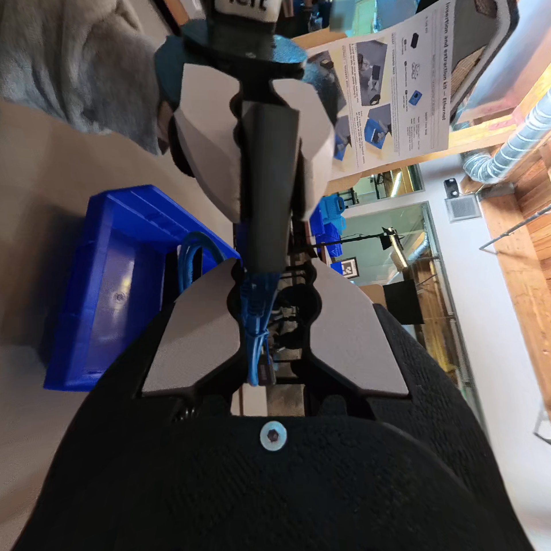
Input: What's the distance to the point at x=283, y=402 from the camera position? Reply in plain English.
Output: I'd estimate 2.96 metres.
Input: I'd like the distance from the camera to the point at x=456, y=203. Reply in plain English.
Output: It's 3.56 metres away.
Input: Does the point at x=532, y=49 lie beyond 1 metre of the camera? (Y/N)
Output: Y
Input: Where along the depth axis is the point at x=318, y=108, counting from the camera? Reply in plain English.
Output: It's roughly 0.12 metres from the lens.
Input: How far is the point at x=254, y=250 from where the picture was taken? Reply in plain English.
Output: The depth is 0.09 metres.
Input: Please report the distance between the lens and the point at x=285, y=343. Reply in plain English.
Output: Around 2.18 metres.
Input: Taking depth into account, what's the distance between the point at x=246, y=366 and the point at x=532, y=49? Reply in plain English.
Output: 3.52 metres or so.
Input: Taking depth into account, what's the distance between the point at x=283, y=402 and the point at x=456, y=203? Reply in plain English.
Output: roughly 3.88 metres
